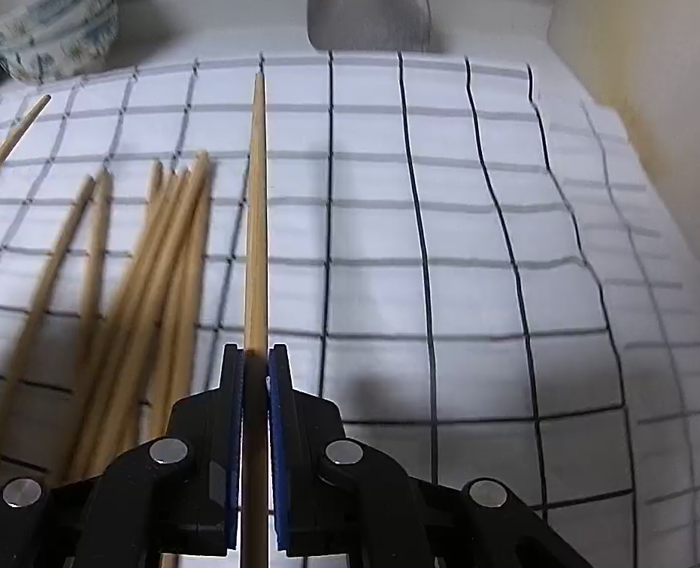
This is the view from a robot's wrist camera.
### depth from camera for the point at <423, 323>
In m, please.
0.208 metres

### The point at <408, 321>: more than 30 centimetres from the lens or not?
no

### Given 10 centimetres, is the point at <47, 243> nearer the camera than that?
no

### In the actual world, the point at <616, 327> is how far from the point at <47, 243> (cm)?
31.0 centimetres

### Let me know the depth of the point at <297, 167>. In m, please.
0.260 metres

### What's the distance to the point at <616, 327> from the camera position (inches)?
8.2 inches

